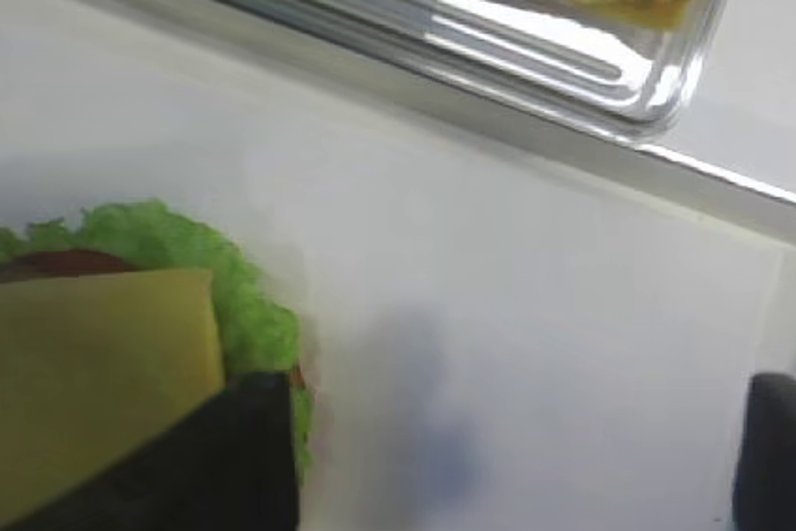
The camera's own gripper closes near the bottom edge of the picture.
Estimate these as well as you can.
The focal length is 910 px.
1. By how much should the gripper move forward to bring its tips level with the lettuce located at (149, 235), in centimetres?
About 13.2 centimetres
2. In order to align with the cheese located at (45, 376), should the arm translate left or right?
Left
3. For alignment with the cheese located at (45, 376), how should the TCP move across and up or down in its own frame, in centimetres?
Left: 11.6 centimetres / down: 3.7 centimetres
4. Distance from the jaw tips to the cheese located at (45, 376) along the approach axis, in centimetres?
About 10.2 centimetres
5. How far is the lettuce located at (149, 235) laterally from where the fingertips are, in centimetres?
Left: 9.8 centimetres
